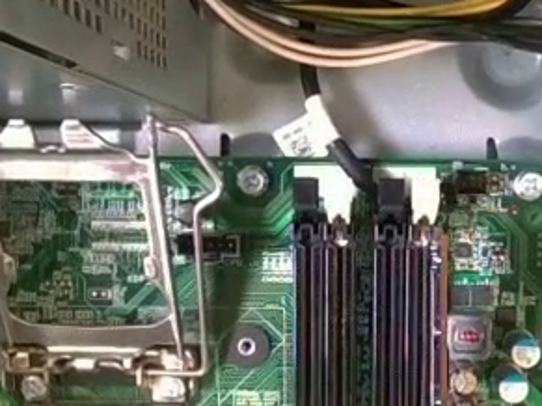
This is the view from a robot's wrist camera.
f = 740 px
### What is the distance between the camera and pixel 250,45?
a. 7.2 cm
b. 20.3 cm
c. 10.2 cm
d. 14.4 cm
b

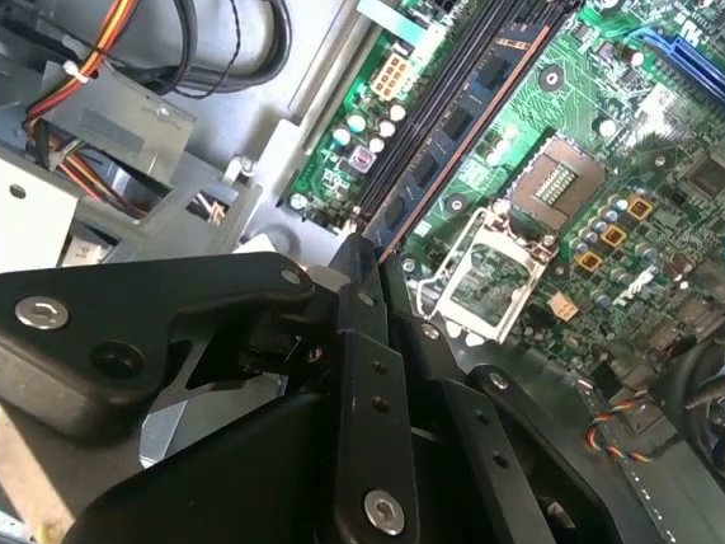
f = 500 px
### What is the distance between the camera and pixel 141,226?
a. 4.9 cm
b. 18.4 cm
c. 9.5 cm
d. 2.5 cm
b

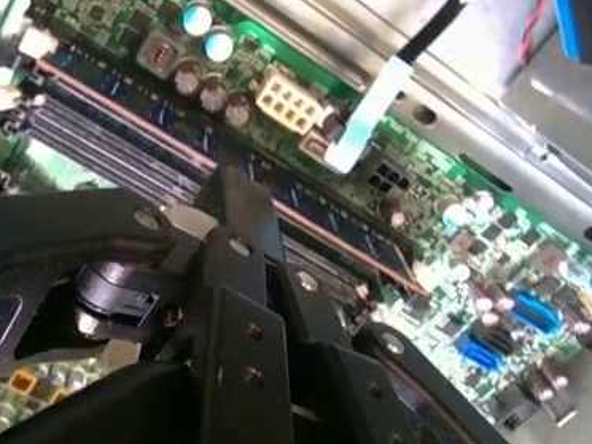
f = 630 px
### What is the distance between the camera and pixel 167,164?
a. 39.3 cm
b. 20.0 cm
b

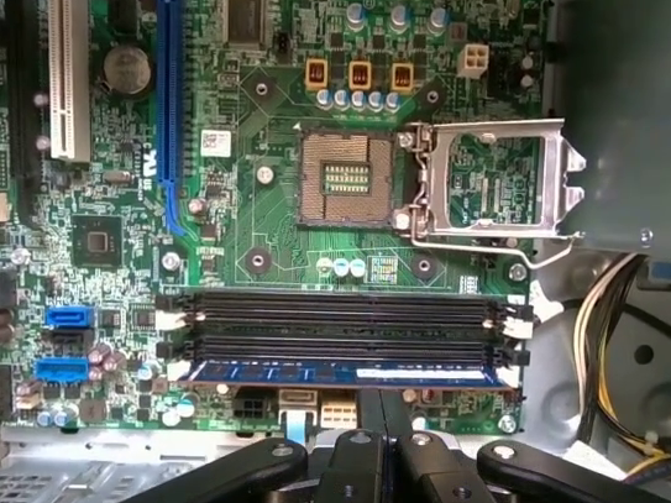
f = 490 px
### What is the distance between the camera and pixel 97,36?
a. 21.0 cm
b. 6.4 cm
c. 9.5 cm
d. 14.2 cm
a

